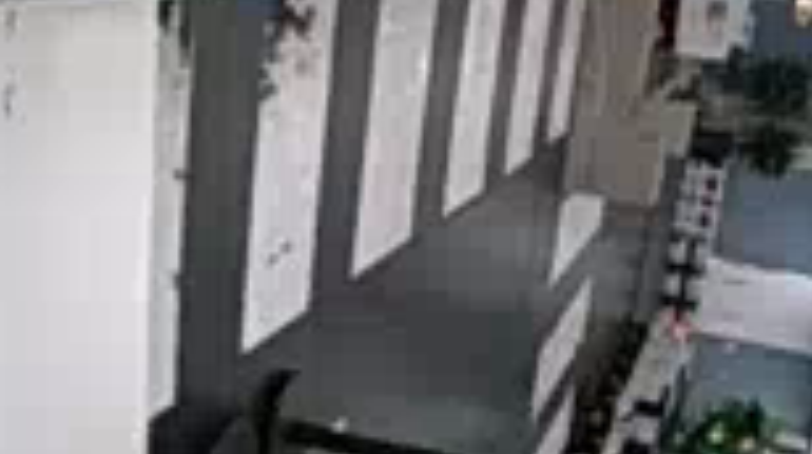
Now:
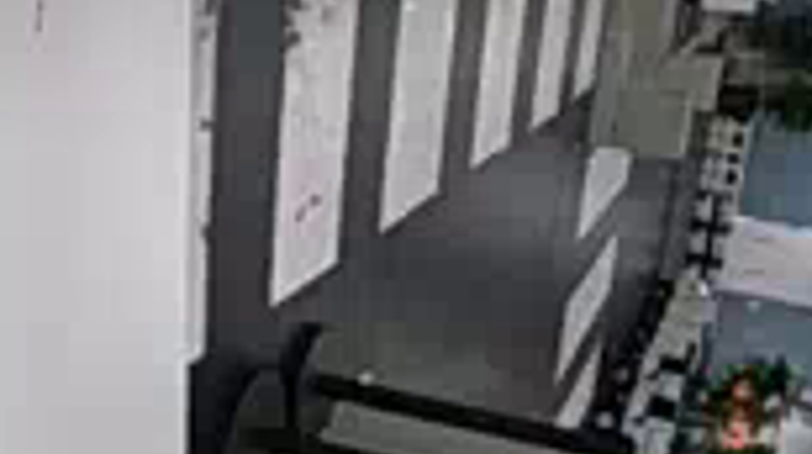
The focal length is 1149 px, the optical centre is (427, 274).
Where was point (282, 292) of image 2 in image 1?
[253, 339]
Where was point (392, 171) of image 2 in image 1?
[365, 218]
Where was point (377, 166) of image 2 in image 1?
[349, 214]
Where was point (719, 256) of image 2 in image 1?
[693, 298]
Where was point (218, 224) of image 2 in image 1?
[191, 273]
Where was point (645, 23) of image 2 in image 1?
[620, 69]
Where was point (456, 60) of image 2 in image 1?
[429, 108]
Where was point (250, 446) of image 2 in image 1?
out of view
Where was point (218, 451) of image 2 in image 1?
out of view
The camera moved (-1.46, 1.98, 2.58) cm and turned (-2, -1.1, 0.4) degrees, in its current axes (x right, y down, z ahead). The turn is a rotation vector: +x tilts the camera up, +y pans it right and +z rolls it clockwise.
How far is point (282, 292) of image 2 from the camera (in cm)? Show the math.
Match in image 1: (253, 339)
Lens distortion: small
With the camera's turn undone = (253, 339) rotated by (2, 1.1, -0.4) degrees = (276, 300)
Shift in y = 300 - 292 = 8 px, too small to triangulate
Depth by eye: about 280.5 cm
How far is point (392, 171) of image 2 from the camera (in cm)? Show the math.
Match in image 1: (365, 218)
Lens distortion: small
With the camera's turn undone = (365, 218) rotated by (2, 1.1, -0.4) degrees = (386, 178)
Shift in y = 178 - 171 = 7 px, too small to triangulate
Depth by eye: about 342.5 cm
